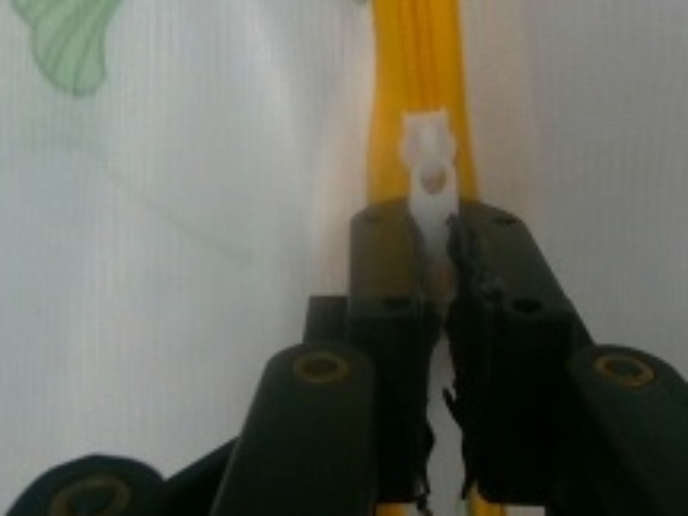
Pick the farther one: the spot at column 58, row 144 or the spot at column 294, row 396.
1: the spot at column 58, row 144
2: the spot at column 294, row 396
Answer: 1
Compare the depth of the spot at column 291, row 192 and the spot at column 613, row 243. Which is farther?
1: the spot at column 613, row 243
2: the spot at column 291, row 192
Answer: 1
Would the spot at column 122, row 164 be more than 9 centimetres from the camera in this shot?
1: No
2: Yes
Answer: 2
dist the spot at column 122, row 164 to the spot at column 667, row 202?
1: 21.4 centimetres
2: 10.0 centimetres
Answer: 2
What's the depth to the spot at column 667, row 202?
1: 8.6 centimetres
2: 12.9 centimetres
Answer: 2
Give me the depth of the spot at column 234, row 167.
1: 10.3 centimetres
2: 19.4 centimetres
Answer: 1
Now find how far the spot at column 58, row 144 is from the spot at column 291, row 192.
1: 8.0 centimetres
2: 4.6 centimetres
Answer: 2
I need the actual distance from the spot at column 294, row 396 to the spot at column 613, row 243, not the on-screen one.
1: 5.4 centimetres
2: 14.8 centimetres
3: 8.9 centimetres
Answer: 3
